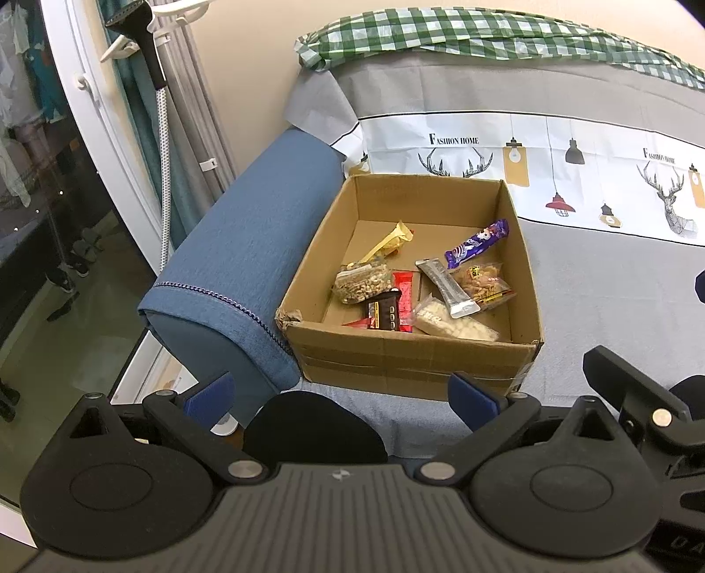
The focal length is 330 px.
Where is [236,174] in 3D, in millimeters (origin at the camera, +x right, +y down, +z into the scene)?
(-399, -448, 1118)

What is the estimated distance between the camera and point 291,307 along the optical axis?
38.1 cm

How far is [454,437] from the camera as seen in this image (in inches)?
14.27

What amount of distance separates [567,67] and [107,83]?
1.294 m

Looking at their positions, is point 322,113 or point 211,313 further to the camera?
point 322,113

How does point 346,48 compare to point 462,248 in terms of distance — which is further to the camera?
point 346,48

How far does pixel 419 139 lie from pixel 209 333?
0.655 meters

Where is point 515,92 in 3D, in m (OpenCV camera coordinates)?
(0.416, -0.489, 0.603)

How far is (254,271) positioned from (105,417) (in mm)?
333

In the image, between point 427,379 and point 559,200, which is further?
point 559,200

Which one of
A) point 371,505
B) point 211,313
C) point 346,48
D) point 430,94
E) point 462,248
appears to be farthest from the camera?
point 430,94

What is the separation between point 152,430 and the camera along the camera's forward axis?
82 mm

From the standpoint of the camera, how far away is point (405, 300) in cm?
46.3

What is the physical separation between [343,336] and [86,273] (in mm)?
1312

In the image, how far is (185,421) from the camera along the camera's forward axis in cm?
7.8

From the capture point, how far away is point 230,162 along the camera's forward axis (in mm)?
1075

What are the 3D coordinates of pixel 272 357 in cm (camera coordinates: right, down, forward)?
(-8.4, 7.4, 37.7)

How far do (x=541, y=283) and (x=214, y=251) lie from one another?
1.676 feet

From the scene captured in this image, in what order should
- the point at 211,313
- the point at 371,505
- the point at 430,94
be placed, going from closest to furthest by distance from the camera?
the point at 371,505 → the point at 211,313 → the point at 430,94

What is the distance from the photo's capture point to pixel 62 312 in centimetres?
99.4

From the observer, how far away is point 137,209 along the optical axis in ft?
3.154

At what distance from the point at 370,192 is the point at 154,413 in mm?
561

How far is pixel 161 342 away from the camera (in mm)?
404
